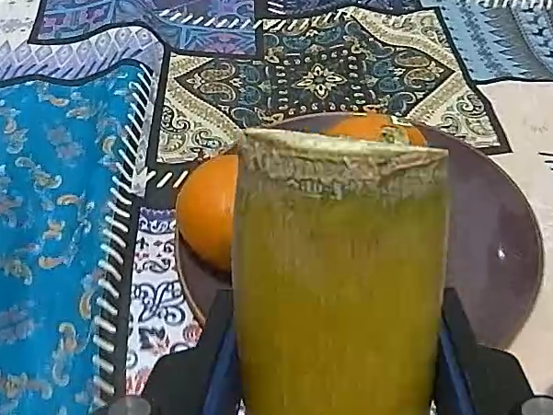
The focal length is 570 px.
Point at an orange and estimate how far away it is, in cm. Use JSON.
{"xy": [207, 195], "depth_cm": 26.2}
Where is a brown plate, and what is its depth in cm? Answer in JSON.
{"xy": [493, 266], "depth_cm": 29.3}
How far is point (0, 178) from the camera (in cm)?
28.4
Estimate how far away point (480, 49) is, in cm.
47.7
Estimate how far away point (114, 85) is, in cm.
35.2
